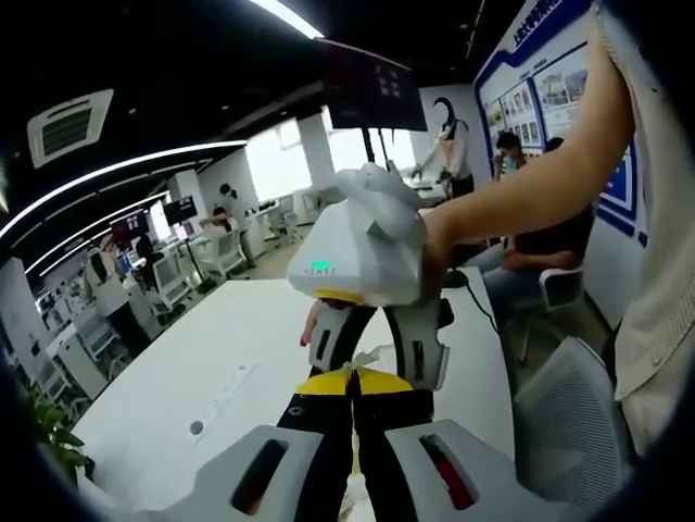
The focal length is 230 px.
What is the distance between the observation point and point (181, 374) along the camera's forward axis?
0.489m

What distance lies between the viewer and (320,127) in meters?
4.342

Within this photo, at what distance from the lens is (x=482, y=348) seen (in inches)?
15.87

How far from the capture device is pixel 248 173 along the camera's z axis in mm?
5171

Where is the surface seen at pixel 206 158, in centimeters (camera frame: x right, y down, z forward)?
(-406.8, -288.6, 505.8)

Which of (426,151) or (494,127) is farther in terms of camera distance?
(426,151)

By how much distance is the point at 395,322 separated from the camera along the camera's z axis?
0.518 ft

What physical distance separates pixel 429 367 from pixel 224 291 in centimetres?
109.9

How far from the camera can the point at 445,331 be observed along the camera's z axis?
485mm

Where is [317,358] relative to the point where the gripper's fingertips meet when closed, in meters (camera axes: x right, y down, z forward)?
(-0.025, 0.029, 0.051)

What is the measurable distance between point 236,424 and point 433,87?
5004 millimetres

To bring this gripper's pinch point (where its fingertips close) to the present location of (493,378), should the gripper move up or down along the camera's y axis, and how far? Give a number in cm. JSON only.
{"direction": "down", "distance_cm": 16.8}

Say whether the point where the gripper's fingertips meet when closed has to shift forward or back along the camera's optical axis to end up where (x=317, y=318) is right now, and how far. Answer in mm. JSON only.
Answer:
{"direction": "forward", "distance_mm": 59}

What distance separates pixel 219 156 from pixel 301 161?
262.0 cm

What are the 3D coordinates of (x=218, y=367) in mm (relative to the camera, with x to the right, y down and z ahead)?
(-371, 294, 515)

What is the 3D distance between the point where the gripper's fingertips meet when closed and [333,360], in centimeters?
5.9

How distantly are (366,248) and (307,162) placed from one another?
17.126 feet

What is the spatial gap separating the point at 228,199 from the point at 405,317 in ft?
12.313

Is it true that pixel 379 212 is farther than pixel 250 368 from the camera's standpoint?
No

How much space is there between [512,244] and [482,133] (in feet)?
12.124

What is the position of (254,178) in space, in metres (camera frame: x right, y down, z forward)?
(-2.455, -2.077, 5.196)

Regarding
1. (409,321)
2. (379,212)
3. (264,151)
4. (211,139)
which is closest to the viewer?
(379,212)

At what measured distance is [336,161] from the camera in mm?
4594

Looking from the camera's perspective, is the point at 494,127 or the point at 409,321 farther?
the point at 494,127

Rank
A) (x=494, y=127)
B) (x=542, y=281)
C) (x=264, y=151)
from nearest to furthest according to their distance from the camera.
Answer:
1. (x=542, y=281)
2. (x=494, y=127)
3. (x=264, y=151)

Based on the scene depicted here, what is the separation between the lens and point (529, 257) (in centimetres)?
85.4

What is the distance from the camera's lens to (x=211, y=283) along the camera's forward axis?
3.207 metres
